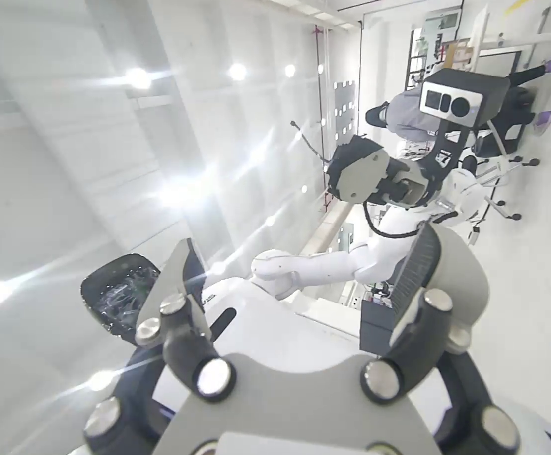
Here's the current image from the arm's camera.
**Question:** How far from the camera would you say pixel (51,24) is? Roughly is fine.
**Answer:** It's 216 centimetres away.

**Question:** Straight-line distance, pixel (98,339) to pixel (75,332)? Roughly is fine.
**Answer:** About 34 centimetres.

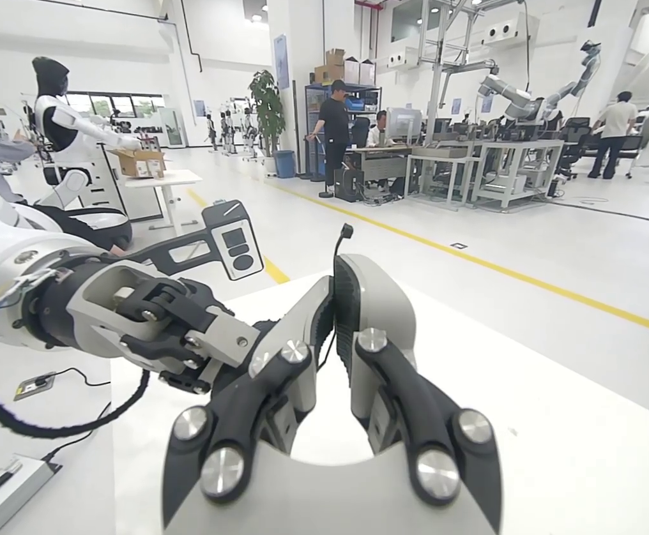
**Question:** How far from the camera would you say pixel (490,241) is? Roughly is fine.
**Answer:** It's 264 centimetres away.

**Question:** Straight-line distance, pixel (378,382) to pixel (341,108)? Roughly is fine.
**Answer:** About 435 centimetres.

